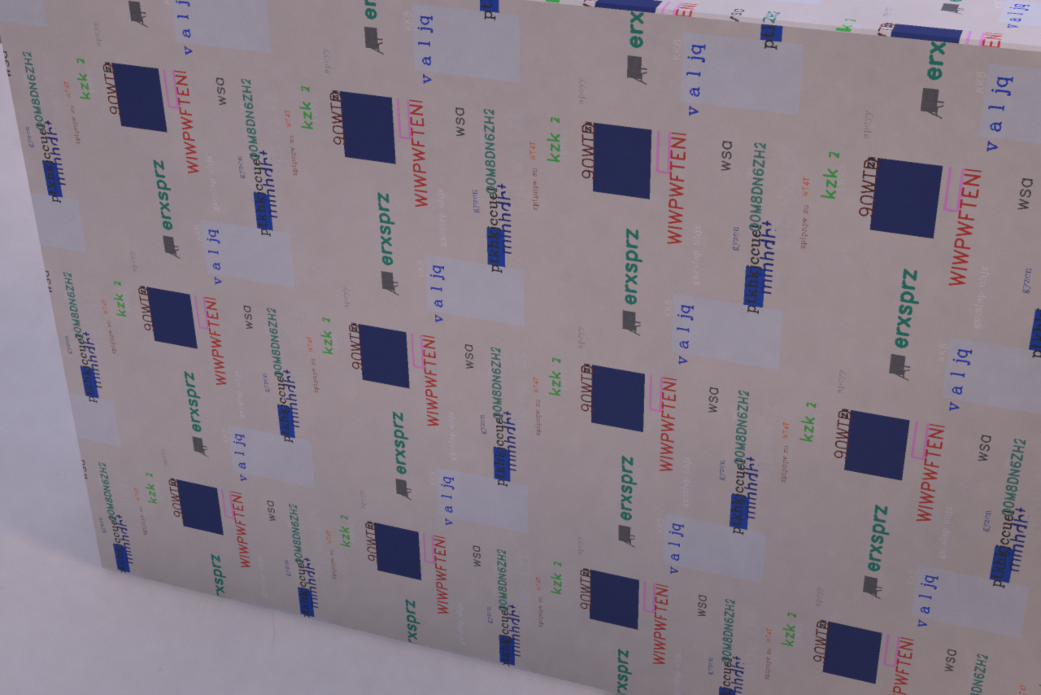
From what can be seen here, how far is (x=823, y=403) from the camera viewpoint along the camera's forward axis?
13.51 inches

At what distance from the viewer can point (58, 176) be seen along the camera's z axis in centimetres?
39.0

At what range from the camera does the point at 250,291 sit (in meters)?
0.39

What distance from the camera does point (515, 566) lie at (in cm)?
39.9

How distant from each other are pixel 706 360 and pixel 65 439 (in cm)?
25.8

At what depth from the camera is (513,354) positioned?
367mm

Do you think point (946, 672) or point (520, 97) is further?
point (946, 672)

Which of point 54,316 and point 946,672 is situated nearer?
point 946,672

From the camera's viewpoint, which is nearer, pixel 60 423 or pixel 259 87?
pixel 259 87

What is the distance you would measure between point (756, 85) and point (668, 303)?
2.19 inches

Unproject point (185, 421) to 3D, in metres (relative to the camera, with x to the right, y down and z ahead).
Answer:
(-0.089, 0.020, 0.415)

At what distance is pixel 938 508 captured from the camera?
0.35 meters

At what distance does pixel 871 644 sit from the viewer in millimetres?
371

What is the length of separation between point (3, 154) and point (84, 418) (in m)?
0.34

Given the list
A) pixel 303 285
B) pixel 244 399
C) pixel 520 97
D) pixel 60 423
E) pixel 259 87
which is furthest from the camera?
pixel 60 423

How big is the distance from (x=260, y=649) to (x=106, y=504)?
6.2 cm

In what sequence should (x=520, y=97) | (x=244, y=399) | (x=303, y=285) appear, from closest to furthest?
(x=520, y=97) < (x=303, y=285) < (x=244, y=399)

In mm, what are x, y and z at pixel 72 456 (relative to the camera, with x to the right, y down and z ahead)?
(-146, 35, 509)

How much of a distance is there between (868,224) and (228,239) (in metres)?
0.15

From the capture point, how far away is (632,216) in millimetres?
338

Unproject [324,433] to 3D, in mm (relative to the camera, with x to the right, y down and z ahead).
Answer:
(-50, 22, 400)

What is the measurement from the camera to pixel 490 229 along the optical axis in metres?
0.35

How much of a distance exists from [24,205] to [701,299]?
42.5 cm
